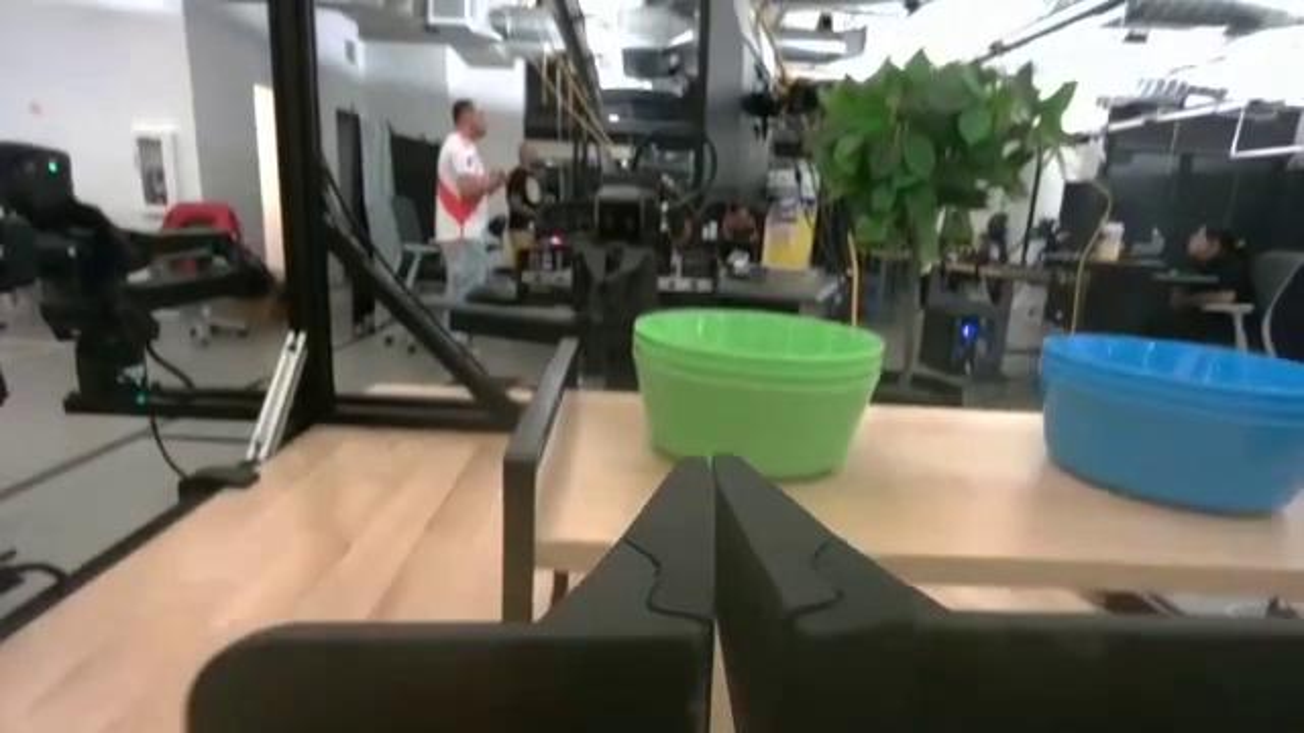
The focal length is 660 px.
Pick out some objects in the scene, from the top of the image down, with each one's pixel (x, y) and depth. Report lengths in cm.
1. green leafy plant: [917, 147]; 56.5 cm
2. gray office chair: [414, 249]; 460.9 cm
3. gray office chair: [1272, 271]; 381.5 cm
4. green plastic bowl: [685, 363]; 28.1 cm
5. blue plastic bowl: [1180, 424]; 27.3 cm
6. green plastic bowl: [787, 432]; 27.8 cm

